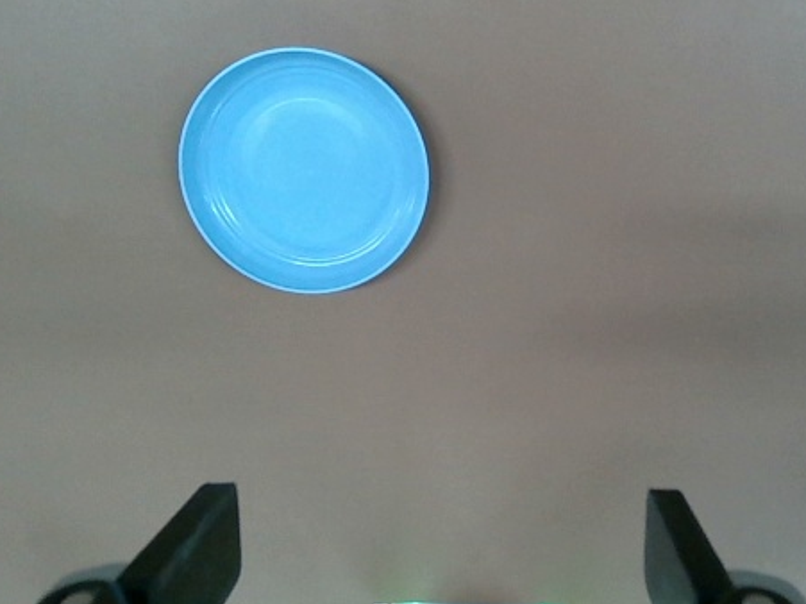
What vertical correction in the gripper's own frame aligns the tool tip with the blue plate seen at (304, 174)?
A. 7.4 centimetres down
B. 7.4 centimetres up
B
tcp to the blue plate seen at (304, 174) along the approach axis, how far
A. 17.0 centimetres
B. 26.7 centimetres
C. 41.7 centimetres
C
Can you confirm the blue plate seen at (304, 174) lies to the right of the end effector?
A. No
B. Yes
A
